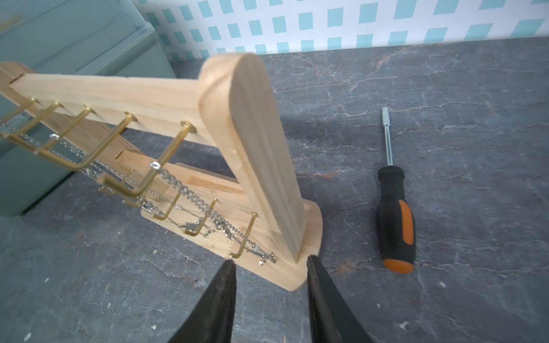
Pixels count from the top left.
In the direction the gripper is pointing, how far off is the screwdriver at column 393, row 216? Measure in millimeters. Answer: 78
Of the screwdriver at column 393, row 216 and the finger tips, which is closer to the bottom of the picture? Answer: the finger tips
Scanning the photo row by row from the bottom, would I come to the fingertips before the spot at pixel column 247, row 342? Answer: no
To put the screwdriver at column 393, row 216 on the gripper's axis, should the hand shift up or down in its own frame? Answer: down
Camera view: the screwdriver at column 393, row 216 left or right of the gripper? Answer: right
